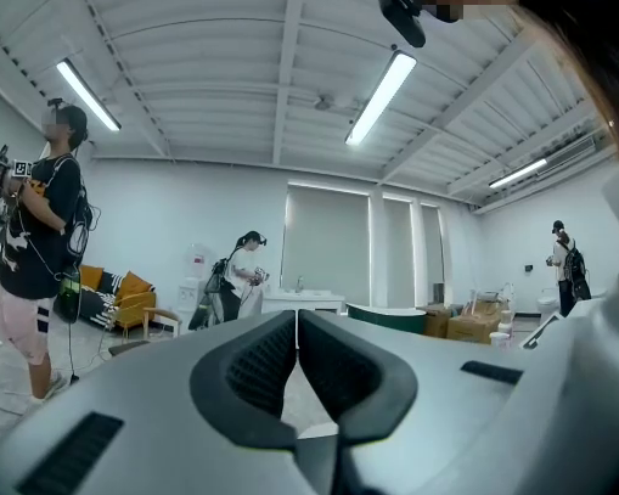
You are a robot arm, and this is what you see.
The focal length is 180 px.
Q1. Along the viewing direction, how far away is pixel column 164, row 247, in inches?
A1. ~102.5 inches

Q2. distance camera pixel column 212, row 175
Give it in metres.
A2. ~2.896 metres

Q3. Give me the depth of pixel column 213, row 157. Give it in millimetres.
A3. ~2761 millimetres

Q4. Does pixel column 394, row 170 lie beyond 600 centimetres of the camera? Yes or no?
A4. no

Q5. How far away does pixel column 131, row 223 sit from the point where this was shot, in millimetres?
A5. ~2461 millimetres

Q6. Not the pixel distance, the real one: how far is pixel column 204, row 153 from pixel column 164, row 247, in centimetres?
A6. ~181.3 centimetres

